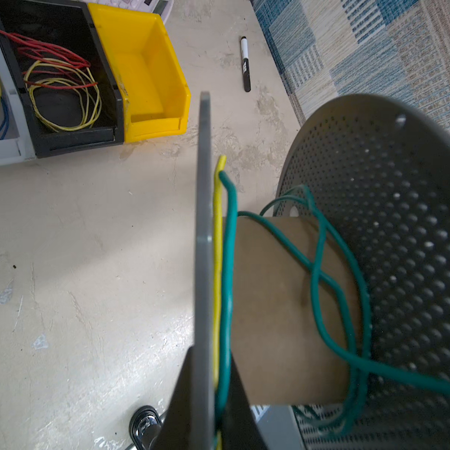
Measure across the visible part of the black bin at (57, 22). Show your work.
Physical size ≈ 12.4 cm
Edges: (15, 84), (104, 54)
Apparent size = sqrt((104 - 15)^2 + (84 - 54)^2) = 94 px
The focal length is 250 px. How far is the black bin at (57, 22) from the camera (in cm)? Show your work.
Distance from the camera = focal length * physical size / apparent size = 250 * 12.4 / 94 = 33.0 cm
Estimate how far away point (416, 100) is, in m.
0.569
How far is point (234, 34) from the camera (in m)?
0.656
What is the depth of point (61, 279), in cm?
34.5
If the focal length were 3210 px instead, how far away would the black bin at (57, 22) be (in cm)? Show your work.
Distance from the camera = focal length * physical size / apparent size = 3210 * 12.4 / 94 = 423.4 cm
